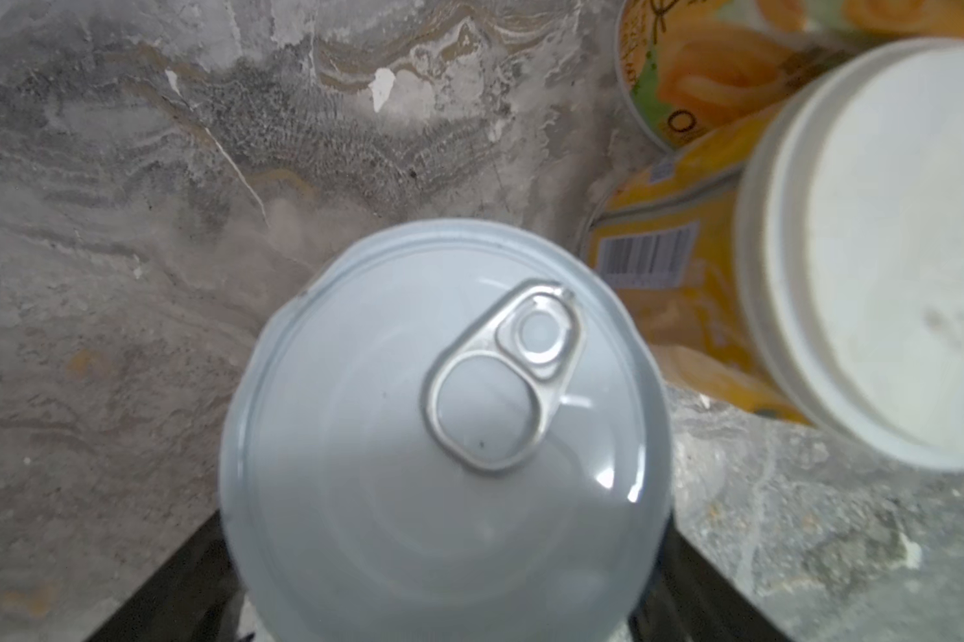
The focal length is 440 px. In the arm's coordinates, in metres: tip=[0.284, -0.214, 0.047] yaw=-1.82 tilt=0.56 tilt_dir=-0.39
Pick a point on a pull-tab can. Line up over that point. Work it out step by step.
Pull-tab can: pixel (443, 437)
Where the gripper would land: (426, 518)
Offset right in the image ≈ 0.001 m
Offset up in the image ≈ 0.022 m
Image right, in the arm's axes = (cos(yaw), sin(yaw)) = (cos(-1.82), sin(-1.82)) = (-0.247, -0.969)
Image up, in the arm's axes = (-sin(yaw), cos(yaw)) = (0.969, -0.247)
Move = offset right × image right + offset up × image up = 0.001 × (-0.247, -0.969) + 0.022 × (0.969, -0.247) = (0.021, -0.006) m
New position = tip + move = (0.284, -0.214) + (0.021, -0.006) = (0.305, -0.220) m
Length of the move = √(0.021² + (-0.006)²) = 0.022 m
Already lined up (within 0.02 m)? 0.022 ≥ 0.02, so no
